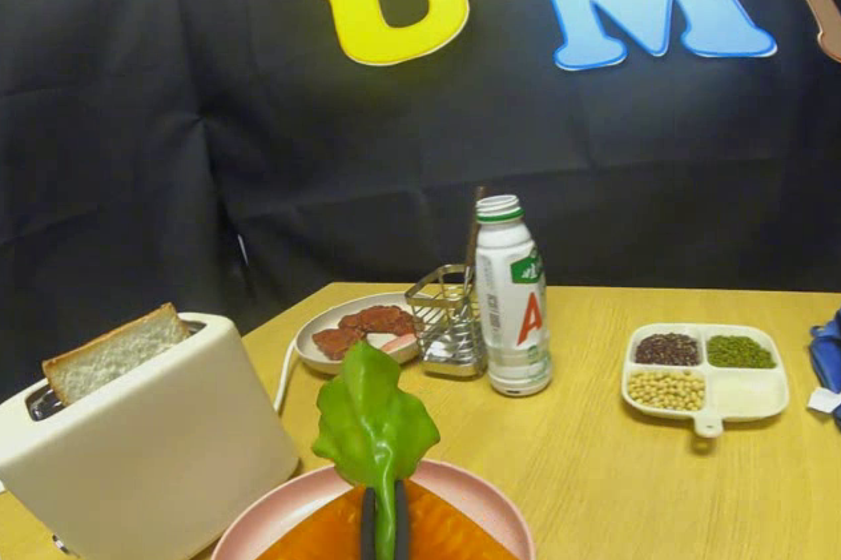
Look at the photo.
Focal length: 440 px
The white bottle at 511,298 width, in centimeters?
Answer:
About 6.0 cm
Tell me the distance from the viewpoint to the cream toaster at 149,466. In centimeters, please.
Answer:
About 23.0 cm
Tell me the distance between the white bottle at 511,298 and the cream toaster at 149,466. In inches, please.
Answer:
About 12.0 in
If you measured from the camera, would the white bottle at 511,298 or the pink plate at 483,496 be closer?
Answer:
The pink plate
